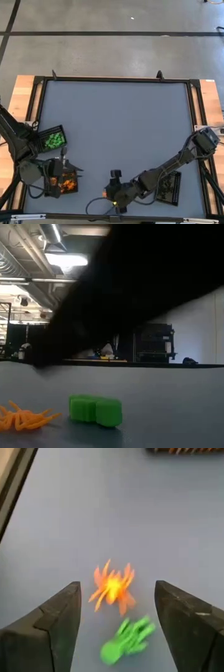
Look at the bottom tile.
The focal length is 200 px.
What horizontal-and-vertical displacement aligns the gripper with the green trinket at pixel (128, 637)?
7 mm right, 30 mm down.
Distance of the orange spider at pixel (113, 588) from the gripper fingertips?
About 28 mm.
